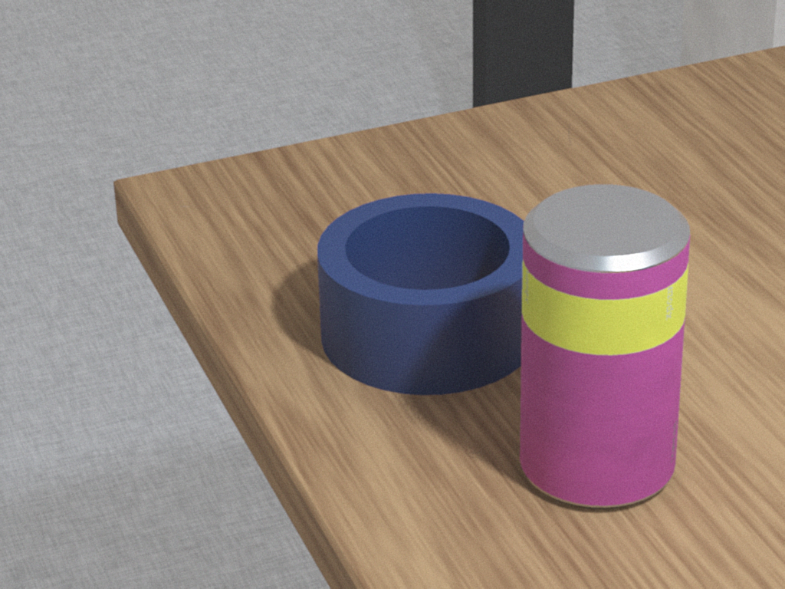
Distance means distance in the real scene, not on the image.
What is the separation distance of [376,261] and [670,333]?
207mm

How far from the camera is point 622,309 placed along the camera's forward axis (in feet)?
2.60

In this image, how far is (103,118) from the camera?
2.69 metres

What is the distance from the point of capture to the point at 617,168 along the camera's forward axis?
3.617 feet

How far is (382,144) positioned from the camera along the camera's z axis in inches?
44.57

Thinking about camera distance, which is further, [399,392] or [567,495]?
[399,392]

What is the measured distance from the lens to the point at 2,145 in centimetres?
263.0

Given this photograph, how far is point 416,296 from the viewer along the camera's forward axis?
0.90 m

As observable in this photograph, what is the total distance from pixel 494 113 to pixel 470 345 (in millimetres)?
279

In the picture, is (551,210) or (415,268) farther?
(415,268)

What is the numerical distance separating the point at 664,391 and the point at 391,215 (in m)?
0.20

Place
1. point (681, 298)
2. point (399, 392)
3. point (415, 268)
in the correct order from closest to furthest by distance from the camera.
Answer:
point (681, 298)
point (399, 392)
point (415, 268)

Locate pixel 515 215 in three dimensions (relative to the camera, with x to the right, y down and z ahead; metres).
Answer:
(0.058, -0.037, 0.963)

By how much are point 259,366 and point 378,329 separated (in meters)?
0.07

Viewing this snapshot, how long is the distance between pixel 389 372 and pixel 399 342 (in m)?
0.02

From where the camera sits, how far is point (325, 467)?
878 millimetres

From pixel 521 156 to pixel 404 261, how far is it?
0.514ft

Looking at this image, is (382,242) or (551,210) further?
(382,242)

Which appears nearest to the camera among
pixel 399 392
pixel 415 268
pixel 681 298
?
pixel 681 298

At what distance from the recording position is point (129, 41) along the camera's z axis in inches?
113.93

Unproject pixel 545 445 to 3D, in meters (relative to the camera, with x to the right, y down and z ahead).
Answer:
(0.063, 0.062, 0.840)

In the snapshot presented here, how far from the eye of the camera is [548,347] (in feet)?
2.67

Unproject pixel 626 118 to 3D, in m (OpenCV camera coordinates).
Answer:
(0.132, -0.099, 1.153)
